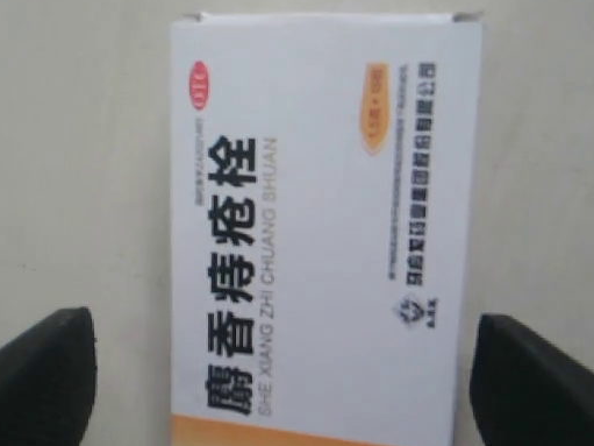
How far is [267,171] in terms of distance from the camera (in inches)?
4.35

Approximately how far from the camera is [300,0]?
134mm

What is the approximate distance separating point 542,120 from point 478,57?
3.7cm

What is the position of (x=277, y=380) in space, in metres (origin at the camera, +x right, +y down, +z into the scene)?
(-0.004, 0.032, 0.117)

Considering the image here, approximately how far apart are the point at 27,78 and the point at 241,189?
7.8 centimetres

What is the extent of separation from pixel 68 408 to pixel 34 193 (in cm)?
7.1

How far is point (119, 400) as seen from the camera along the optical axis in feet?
0.530

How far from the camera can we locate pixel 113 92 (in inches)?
5.77

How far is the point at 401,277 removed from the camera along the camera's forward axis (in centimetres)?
10.9

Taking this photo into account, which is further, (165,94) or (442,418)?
(165,94)

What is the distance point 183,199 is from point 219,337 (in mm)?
29

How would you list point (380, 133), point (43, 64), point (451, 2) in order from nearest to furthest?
point (380, 133) < point (451, 2) < point (43, 64)

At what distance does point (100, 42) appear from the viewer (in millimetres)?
145

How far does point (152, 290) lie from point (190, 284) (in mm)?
40

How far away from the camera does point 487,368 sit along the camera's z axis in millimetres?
115

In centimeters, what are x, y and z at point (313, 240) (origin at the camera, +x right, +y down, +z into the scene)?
(0.3, 0.3, 11.1)

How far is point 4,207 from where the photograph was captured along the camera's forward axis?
6.23 inches

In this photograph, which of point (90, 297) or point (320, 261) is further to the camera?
point (90, 297)

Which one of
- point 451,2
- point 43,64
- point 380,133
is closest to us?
point 380,133

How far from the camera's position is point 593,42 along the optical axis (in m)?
0.124

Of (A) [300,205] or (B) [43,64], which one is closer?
(A) [300,205]

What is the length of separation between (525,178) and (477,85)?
0.128 ft

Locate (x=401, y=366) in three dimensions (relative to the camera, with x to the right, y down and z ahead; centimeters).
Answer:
(2.0, 2.7, 11.2)
